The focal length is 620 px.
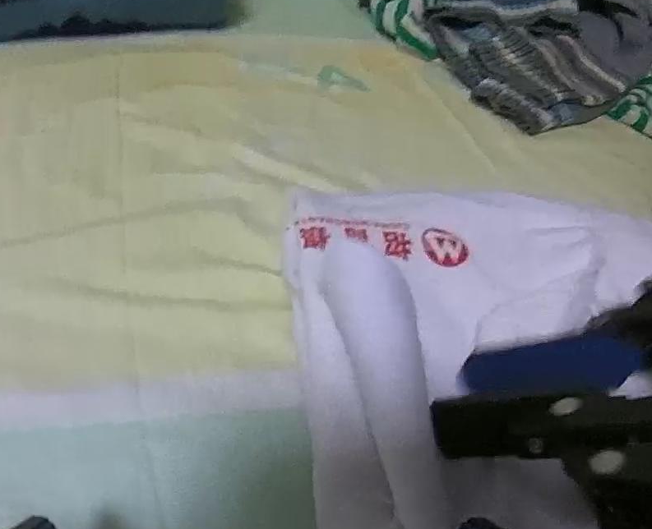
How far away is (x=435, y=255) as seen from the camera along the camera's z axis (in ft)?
0.776

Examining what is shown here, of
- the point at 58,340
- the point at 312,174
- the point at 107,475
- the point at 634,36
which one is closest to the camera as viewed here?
the point at 107,475

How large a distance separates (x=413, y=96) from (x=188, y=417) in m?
0.285

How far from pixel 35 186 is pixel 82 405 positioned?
0.133 meters

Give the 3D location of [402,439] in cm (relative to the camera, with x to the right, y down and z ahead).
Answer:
(2.1, 4.7, 16.0)

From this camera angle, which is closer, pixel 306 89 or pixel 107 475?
pixel 107 475

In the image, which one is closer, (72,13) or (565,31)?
(72,13)

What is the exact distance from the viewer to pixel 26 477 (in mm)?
172

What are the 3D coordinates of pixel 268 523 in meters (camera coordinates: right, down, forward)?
(-0.017, 0.080, 0.178)

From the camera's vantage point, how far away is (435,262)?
0.234 m

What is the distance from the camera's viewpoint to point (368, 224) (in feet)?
0.787

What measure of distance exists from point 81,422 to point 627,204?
0.343 meters

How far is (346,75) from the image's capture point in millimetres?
412

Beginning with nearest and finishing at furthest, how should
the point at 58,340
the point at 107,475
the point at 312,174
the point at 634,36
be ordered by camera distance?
the point at 107,475, the point at 58,340, the point at 312,174, the point at 634,36

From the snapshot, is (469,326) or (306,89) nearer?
(469,326)

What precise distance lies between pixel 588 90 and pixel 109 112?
13.57 inches

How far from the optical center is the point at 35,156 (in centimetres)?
29.4

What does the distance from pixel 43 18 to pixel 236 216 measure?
0.244 m

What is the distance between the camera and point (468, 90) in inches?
16.83

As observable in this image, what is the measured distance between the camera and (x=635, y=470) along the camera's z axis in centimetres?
10.8

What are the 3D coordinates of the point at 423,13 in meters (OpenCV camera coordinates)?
(0.080, -0.204, 0.462)

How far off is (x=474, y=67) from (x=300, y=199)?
24.5cm

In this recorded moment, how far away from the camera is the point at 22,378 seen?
199 millimetres
